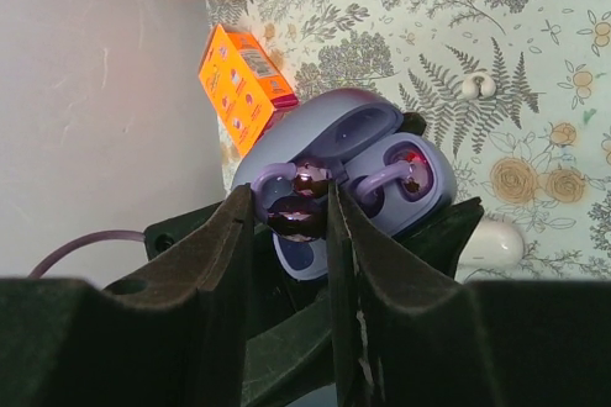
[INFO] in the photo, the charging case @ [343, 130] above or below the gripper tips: above
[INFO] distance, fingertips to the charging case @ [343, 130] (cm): 2.6
